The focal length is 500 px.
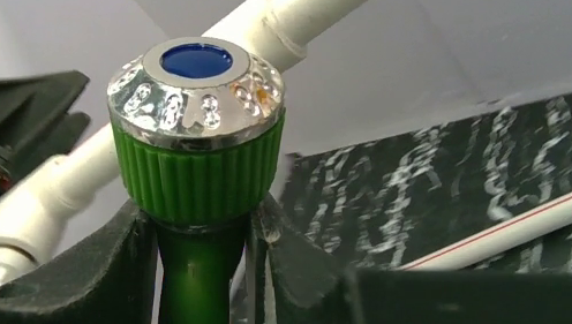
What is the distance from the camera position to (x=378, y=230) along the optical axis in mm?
668

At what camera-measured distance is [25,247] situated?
0.243m

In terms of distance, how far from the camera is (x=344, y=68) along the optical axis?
2.448ft

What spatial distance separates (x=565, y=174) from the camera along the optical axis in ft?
1.808

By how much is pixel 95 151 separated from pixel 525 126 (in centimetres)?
54.5

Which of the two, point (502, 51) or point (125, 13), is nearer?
point (502, 51)

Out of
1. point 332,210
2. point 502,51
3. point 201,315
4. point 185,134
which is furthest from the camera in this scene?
point 332,210

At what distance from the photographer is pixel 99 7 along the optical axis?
0.757 metres

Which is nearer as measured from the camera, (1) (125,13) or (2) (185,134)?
(2) (185,134)

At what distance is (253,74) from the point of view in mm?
105

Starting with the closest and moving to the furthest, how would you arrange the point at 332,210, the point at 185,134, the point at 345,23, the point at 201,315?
the point at 185,134 → the point at 201,315 → the point at 345,23 → the point at 332,210

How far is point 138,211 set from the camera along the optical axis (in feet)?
0.378

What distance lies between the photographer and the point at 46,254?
251 mm

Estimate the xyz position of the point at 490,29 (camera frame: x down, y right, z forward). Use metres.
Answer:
(-0.158, 0.241, 0.616)

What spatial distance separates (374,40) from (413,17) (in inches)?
2.54

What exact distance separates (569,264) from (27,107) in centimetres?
47.4

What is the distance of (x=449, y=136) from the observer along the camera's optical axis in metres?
0.706

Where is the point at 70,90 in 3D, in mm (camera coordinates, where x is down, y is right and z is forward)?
(-47, -142, 315)

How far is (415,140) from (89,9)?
0.534m

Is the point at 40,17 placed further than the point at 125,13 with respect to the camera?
No

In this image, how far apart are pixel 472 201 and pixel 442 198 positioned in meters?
0.039

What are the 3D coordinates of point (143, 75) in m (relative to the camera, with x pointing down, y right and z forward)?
(-0.018, -0.029, 0.100)

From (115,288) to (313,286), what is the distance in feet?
0.100
